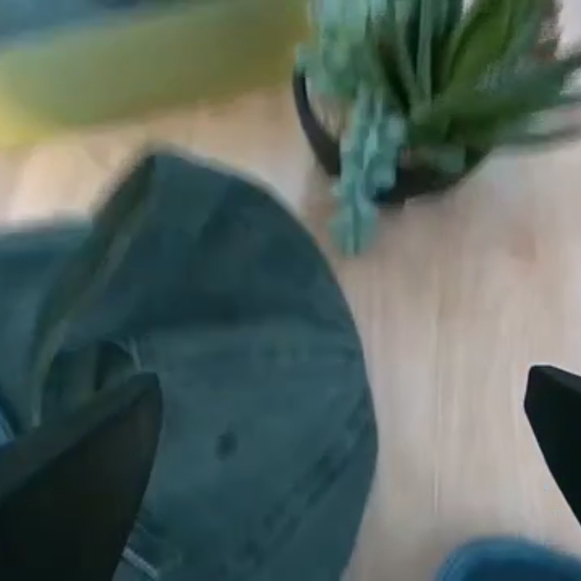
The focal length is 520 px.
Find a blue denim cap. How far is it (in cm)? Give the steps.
Location: (179, 288)
Edges: (28, 229), (354, 540)
Size in the image = √((354 - 28)² + (540 - 229)²) = 451 px
Actual size ≈ 17.5 cm
Depth = focal length · actual size / size in the image = 520 · 17.5 / 451 = 20.2 cm
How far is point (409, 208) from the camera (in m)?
0.273
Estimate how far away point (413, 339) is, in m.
0.246
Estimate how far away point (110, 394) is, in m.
0.093
